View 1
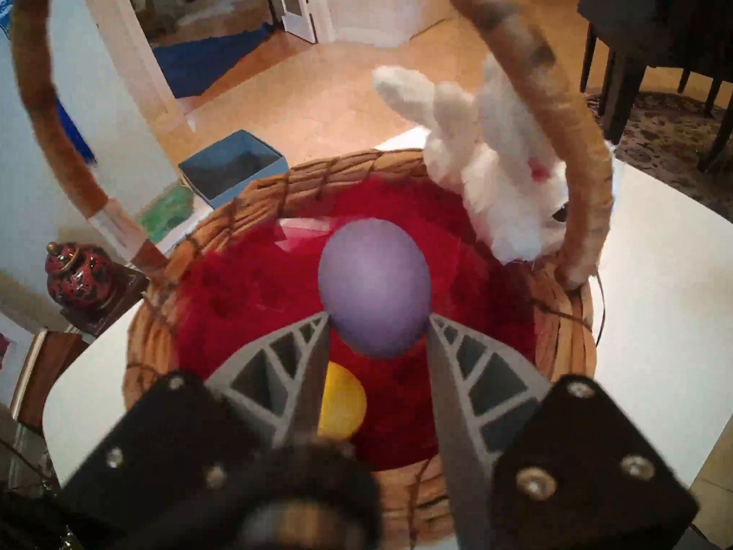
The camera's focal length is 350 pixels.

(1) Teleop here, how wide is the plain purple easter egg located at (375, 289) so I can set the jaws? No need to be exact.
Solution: 4 cm
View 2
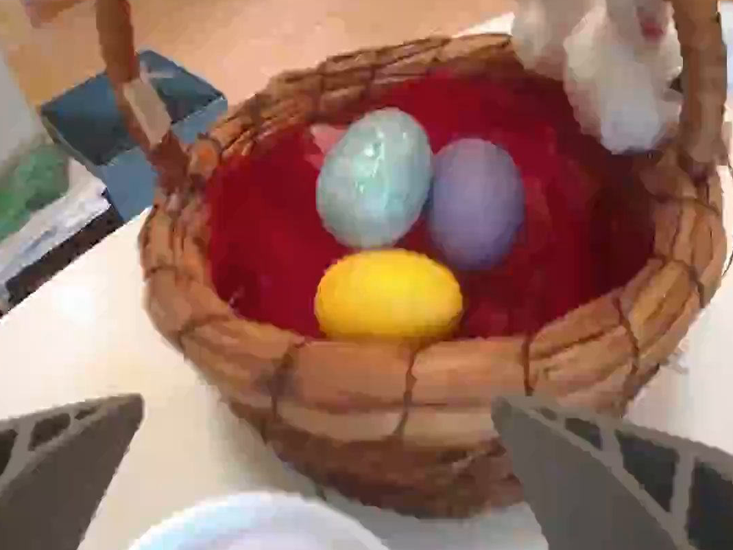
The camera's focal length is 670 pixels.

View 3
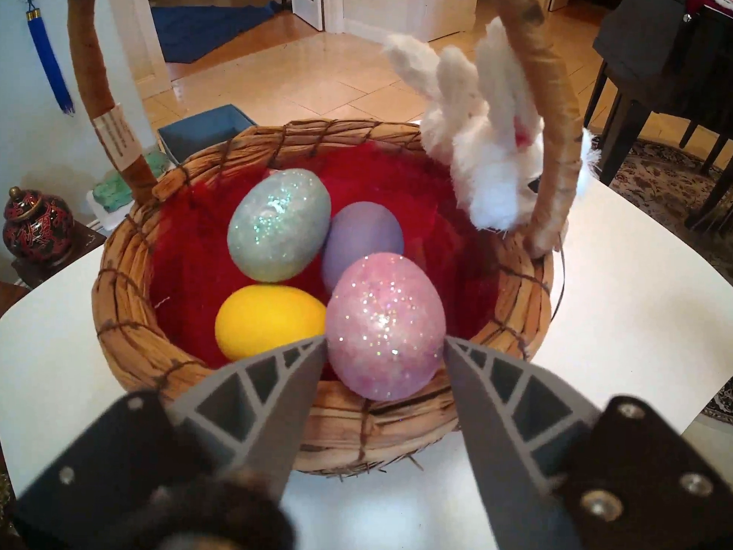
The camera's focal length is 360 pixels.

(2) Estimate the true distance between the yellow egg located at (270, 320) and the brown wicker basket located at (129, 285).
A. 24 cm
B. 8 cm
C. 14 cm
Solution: B
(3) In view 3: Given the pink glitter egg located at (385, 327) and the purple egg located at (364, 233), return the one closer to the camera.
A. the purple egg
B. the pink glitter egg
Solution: B
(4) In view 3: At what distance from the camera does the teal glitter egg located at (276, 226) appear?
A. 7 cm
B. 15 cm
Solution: B
